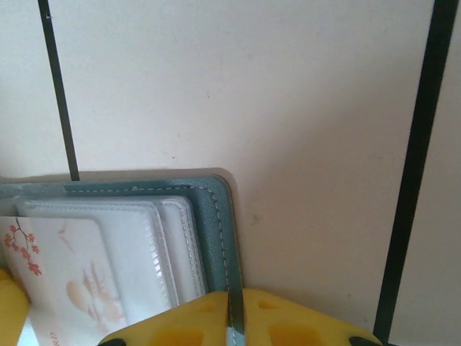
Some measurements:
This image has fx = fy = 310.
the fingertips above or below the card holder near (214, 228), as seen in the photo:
below
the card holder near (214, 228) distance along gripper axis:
0.007 m
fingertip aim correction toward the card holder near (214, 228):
0.006 m left and 0.024 m up
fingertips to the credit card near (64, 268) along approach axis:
0.016 m
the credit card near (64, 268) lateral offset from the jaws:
0.059 m left
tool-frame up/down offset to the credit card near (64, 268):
0.001 m up
